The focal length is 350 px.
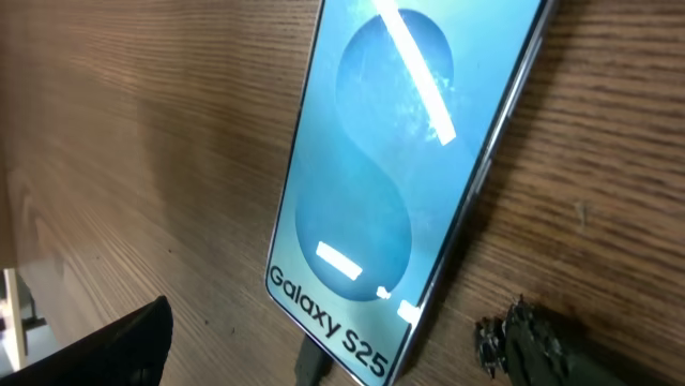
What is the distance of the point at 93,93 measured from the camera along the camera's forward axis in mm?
281

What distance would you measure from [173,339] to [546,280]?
0.24 meters

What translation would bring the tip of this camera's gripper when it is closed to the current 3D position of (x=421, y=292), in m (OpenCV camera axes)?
(0.025, -0.005, 0.009)

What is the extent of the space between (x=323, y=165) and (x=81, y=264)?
38.0 cm

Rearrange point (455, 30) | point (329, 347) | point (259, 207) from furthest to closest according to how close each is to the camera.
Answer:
point (259, 207) > point (329, 347) > point (455, 30)

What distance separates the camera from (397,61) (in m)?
0.10

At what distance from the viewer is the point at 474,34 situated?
0.09 meters

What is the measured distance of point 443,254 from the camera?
3.87 inches

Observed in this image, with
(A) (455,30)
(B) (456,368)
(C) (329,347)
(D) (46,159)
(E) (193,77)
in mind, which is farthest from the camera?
(D) (46,159)

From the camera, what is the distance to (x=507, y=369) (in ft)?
0.32

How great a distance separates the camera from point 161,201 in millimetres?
227

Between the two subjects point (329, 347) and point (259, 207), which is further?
point (259, 207)

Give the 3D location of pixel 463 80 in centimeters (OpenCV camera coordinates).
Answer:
(3.2, -2.8, 8.8)

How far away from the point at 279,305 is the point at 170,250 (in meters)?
0.12

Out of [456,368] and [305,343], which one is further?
[305,343]

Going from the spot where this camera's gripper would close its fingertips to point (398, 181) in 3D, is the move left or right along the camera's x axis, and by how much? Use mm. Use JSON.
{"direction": "right", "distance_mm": 18}

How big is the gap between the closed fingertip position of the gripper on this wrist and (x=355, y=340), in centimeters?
3.4

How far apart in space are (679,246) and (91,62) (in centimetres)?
35.8

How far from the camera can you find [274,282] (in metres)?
0.15

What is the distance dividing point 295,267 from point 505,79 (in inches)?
3.88

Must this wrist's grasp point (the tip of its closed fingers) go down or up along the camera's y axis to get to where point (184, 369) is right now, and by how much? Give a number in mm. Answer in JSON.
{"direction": "down", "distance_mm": 89}

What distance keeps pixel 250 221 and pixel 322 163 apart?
2.47 inches

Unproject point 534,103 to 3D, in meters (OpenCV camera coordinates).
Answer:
(0.049, -0.022, 0.086)

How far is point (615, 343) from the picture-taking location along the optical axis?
8.2cm

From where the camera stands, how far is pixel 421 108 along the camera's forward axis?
96 mm

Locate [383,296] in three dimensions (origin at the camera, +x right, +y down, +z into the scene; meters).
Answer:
(0.014, 0.034, 0.113)

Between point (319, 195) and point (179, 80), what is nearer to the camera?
point (319, 195)
